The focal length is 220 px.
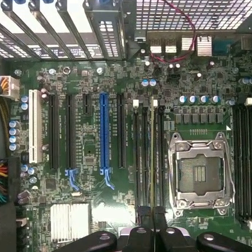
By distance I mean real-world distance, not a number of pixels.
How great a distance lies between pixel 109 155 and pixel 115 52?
0.123 m

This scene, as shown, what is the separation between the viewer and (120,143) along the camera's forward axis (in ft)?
0.898

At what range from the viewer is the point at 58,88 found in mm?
282

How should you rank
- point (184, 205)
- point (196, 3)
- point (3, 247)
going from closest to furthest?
point (196, 3), point (3, 247), point (184, 205)

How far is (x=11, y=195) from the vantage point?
256mm

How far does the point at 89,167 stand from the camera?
275 mm

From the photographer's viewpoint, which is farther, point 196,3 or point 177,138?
point 177,138

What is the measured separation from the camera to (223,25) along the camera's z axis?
232 mm

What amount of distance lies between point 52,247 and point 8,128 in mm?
156

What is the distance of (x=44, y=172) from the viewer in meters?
0.277

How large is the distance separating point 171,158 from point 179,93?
0.268 ft

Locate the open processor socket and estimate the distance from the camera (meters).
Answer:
[199, 173], 0.267 meters

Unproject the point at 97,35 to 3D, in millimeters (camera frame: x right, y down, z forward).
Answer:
(-27, -86, 214)

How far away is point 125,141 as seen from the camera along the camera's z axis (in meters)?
0.274

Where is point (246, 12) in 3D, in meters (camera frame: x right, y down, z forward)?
(0.116, -0.110, 0.206)

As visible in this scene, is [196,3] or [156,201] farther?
[156,201]

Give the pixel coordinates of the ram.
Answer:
(152,156)

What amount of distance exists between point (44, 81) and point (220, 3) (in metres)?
0.214

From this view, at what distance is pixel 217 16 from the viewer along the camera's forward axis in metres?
0.214
